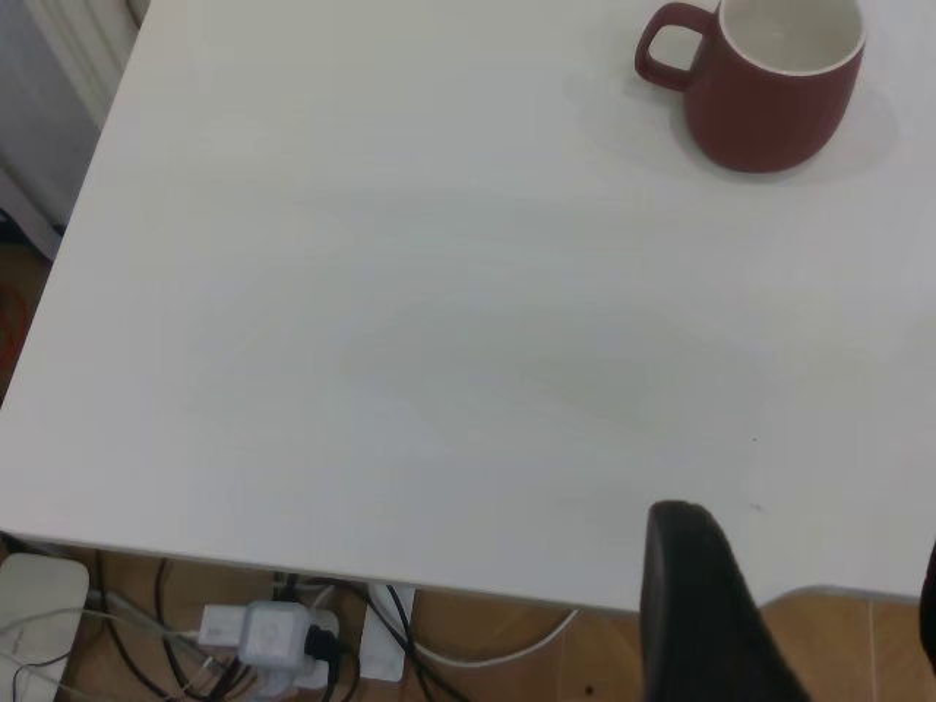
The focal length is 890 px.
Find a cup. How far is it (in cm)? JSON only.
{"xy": [768, 84], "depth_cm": 47.8}
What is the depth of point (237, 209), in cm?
54.6
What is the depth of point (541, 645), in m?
1.138
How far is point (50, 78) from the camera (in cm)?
71.1
